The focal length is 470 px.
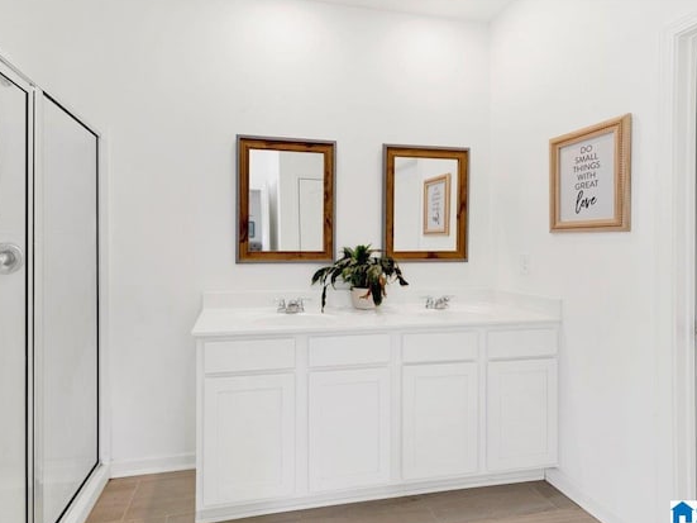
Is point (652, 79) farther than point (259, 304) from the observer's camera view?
No

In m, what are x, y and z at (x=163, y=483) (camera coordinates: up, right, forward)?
(-1.11, -0.92, 2.33)

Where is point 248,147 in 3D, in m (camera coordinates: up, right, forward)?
(0.61, -0.54, 2.50)

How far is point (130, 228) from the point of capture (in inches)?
94.5

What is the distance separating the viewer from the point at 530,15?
2.46 metres

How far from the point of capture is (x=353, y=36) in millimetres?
2656

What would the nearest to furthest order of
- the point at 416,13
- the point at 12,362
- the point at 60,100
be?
the point at 12,362
the point at 60,100
the point at 416,13

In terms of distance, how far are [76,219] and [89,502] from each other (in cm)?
125

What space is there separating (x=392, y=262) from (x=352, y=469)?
107 cm

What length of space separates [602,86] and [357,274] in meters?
1.41

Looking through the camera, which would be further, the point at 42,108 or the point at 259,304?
the point at 259,304

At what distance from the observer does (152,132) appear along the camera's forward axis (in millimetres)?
2410

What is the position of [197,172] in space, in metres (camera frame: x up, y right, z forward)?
(0.47, -0.80, 2.46)

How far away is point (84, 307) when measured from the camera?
215 cm

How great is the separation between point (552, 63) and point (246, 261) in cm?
184

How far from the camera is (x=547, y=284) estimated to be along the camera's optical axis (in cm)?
236

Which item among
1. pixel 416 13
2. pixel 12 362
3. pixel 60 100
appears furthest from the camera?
pixel 416 13

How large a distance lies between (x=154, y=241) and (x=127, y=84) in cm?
81

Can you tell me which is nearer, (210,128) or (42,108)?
(42,108)

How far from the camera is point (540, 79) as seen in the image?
238 centimetres

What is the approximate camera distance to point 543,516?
80.4 inches

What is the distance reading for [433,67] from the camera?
2.75 metres

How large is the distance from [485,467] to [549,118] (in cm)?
172
